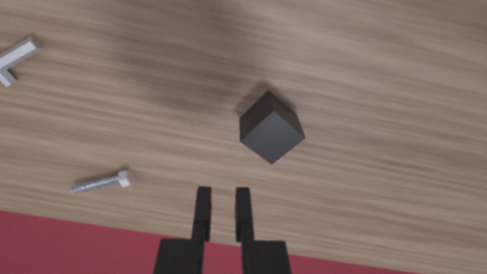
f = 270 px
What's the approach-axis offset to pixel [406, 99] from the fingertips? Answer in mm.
72 millimeters
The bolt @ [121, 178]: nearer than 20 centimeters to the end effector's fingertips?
yep
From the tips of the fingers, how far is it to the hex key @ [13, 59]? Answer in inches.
6.0 inches
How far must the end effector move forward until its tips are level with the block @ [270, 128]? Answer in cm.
4.5 centimeters
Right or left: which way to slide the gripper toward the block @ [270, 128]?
right
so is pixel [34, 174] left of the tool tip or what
yep
